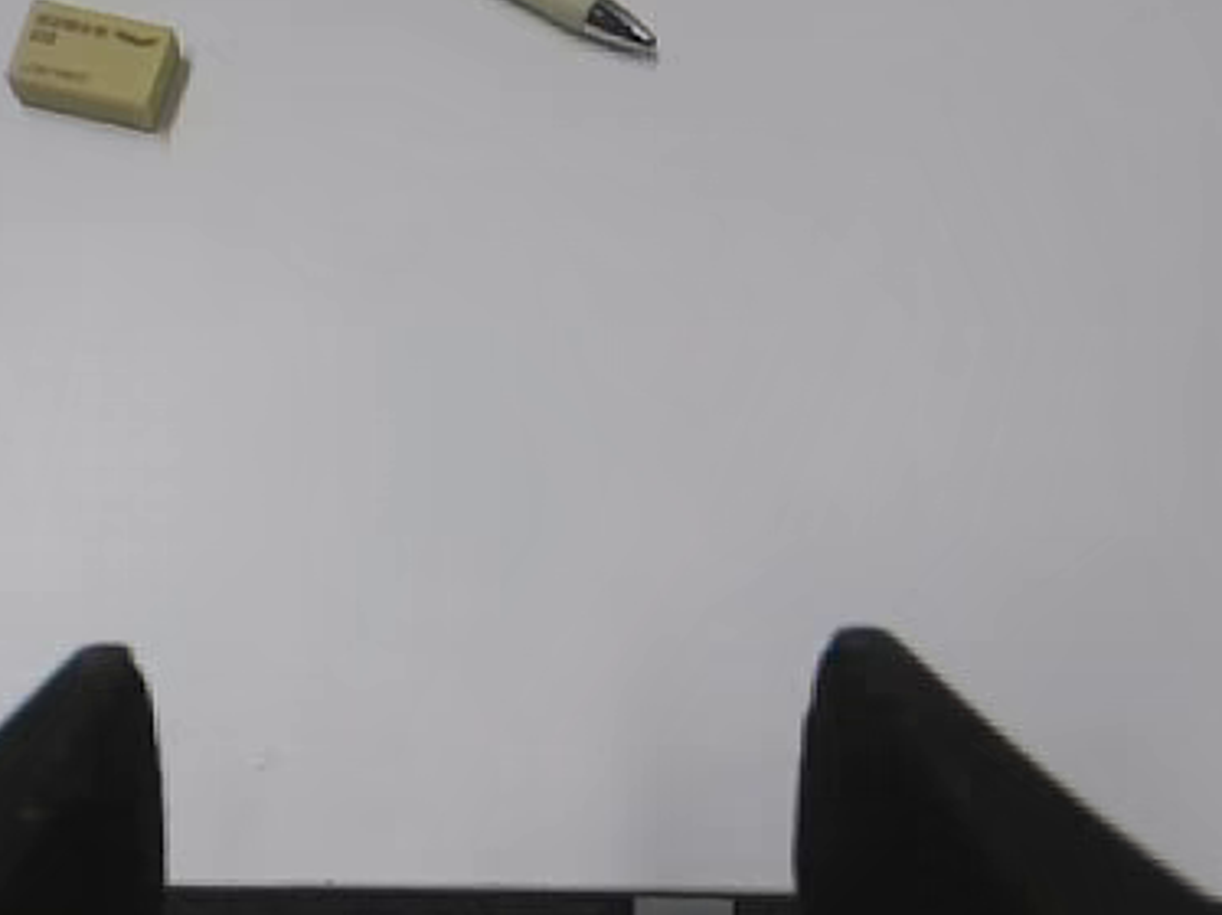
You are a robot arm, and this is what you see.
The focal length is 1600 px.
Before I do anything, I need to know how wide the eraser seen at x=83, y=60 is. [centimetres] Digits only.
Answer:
2.3
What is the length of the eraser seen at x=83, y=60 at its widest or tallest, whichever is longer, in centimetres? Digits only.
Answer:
3.4
